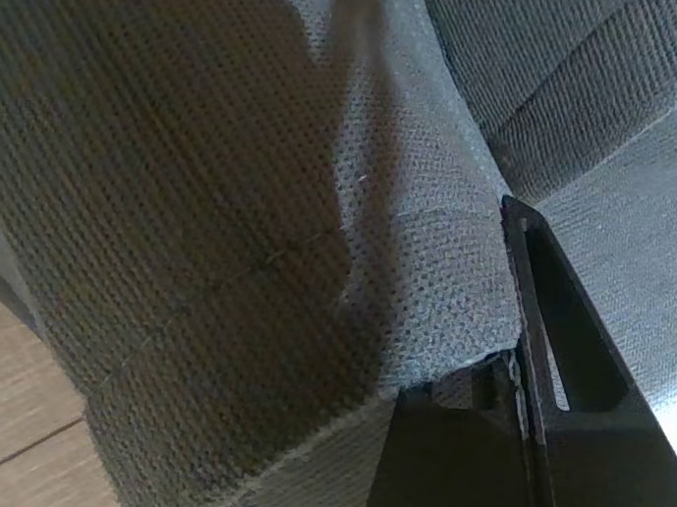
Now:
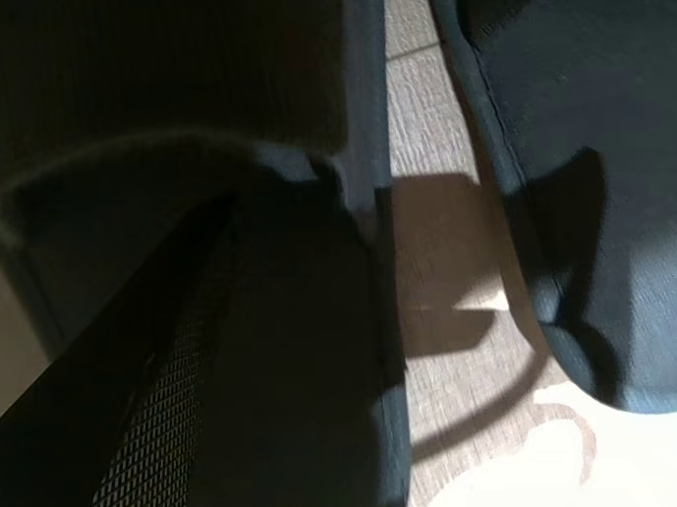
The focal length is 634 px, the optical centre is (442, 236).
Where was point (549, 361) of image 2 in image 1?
hidden
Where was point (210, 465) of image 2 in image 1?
out of view
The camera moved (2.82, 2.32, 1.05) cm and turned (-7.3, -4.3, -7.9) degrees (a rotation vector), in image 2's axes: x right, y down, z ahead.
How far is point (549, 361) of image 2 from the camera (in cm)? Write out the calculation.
Same point in image 1: hidden, so can't triangulate
Estimated depth ~ 20.4 cm
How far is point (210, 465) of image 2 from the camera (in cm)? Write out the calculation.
Same point in image 1: out of view, so can't triangulate
Estimated depth ~ 16.8 cm
